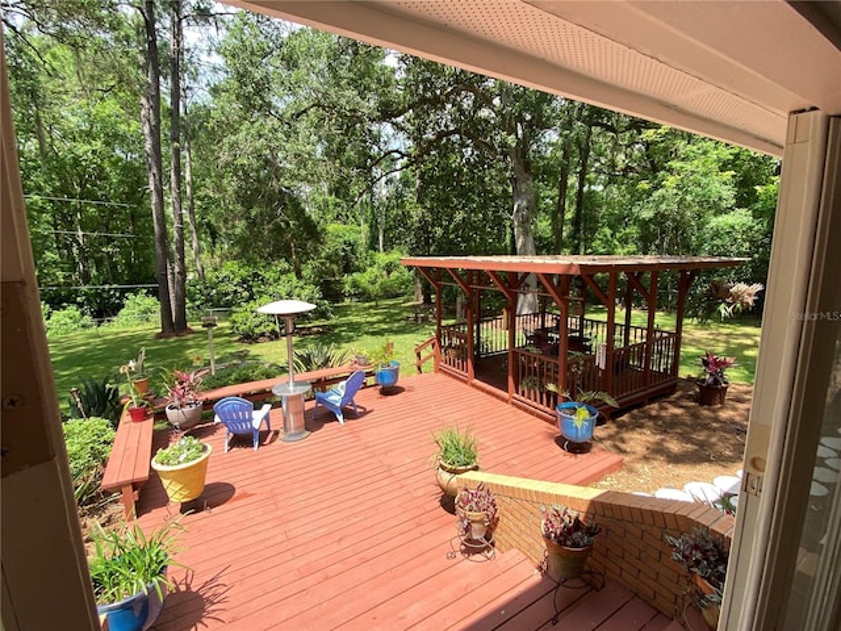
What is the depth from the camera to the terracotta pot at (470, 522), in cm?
368.8
